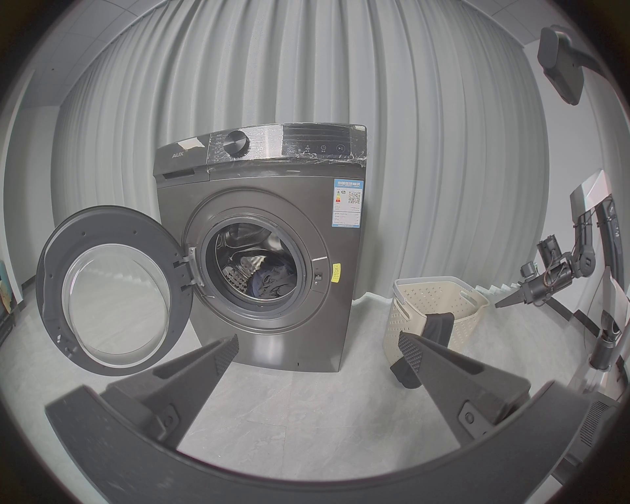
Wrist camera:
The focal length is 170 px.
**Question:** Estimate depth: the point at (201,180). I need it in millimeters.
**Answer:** The camera sees the point at (201,180) at a depth of 367 mm.

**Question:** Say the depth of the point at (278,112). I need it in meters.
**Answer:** From the lens, the point at (278,112) is about 0.769 m away.

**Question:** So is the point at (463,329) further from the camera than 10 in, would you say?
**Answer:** Yes.

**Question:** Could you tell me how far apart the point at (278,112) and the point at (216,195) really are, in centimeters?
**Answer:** Measured point to point, the point at (278,112) and the point at (216,195) are 73.0 cm apart.

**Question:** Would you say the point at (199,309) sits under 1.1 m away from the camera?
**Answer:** Yes.

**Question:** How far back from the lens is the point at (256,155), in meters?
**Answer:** The distance between the lens and the point at (256,155) is 0.339 m.

